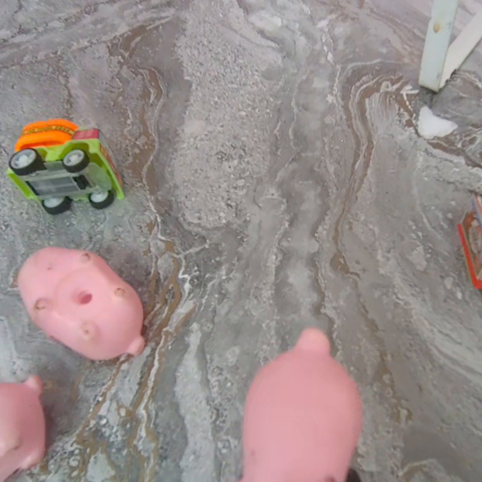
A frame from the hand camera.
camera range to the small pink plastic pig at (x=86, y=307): 163 mm
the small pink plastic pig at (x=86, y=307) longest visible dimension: 52 mm
